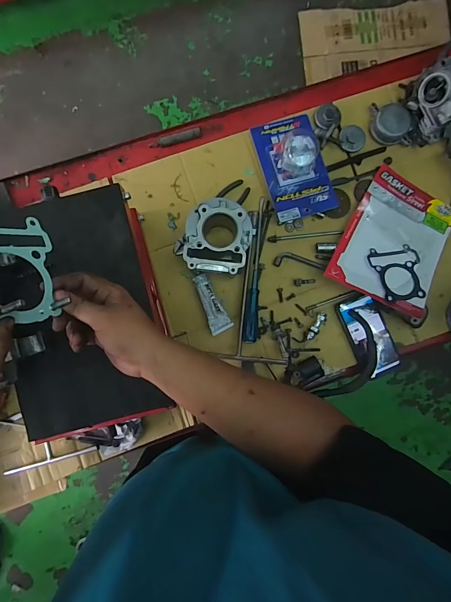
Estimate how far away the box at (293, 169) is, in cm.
64.9
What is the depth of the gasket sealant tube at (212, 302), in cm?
65.7
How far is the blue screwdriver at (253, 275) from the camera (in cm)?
65.9
